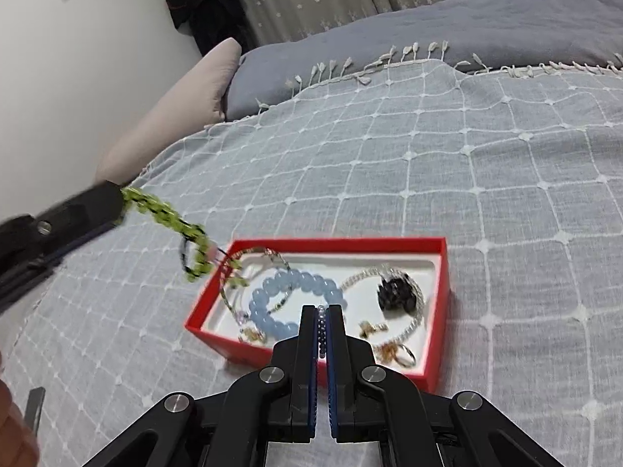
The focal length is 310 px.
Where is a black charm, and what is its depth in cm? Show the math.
Pixel: (394, 293)
Opposite edges: (377, 293), (414, 293)
Apparent size = 414 - 377 = 37 px
Actual size ~ 2.2 cm
Distance = focal length * actual size / apparent size = 310 * 2.2 / 37 = 18.4 cm
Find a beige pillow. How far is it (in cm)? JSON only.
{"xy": [190, 106], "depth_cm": 76.5}
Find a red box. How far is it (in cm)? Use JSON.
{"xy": [236, 351], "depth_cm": 20.2}
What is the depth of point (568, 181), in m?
0.227
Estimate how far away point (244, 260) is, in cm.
26.4
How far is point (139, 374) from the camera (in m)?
0.271
